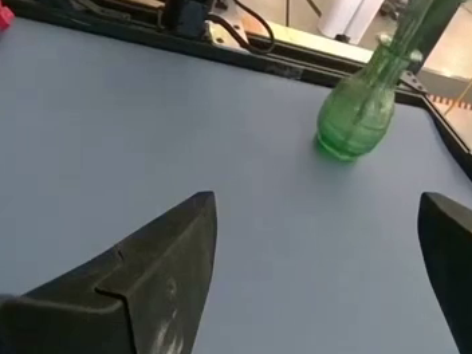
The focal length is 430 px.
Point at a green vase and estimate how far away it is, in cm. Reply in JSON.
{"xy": [356, 115], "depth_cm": 43.5}
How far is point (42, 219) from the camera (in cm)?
28.1
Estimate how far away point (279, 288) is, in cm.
31.1
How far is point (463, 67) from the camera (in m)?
3.44
